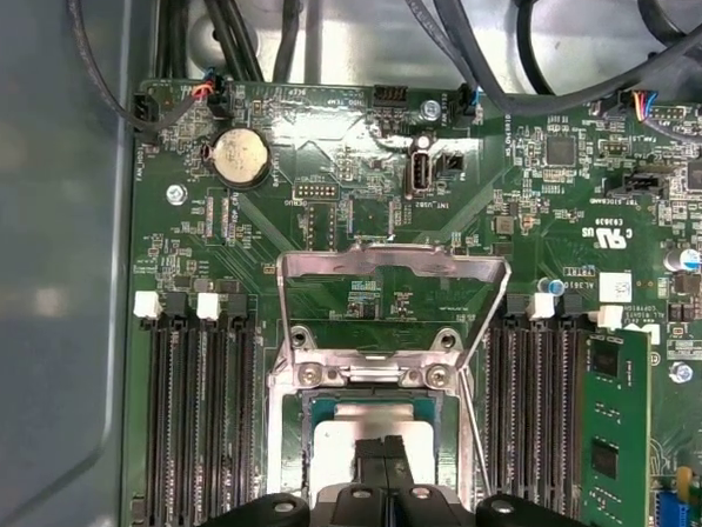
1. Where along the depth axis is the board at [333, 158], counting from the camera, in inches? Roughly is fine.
The distance between the lens and the board at [333, 158] is 7 inches.
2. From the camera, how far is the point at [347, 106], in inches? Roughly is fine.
Along the camera's viewing axis, the point at [347, 106] is 7 inches out.
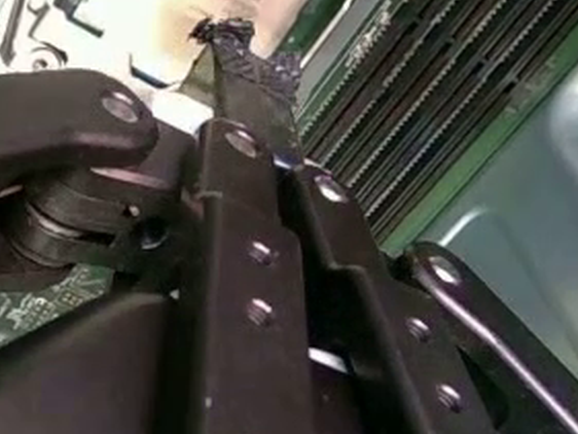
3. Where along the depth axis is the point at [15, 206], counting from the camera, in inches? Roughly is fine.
The distance between the lens and the point at [15, 206] is 4 inches.
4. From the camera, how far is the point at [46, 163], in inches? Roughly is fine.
Along the camera's viewing axis, the point at [46, 163] is 4 inches out.
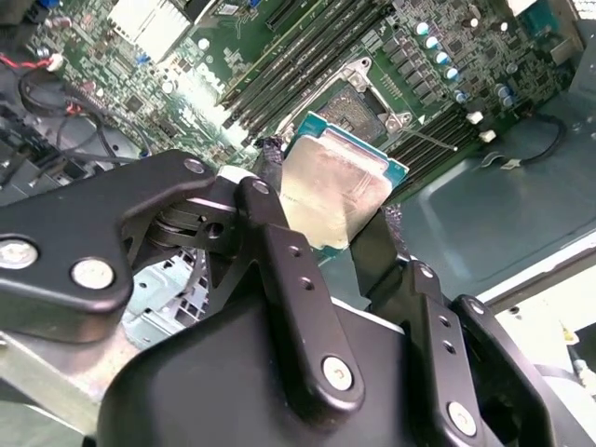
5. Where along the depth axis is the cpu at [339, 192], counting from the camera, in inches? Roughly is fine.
The distance between the lens and the cpu at [339, 192] is 6 inches.
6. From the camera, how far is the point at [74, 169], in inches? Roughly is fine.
Along the camera's viewing axis, the point at [74, 169] is 11 inches out.
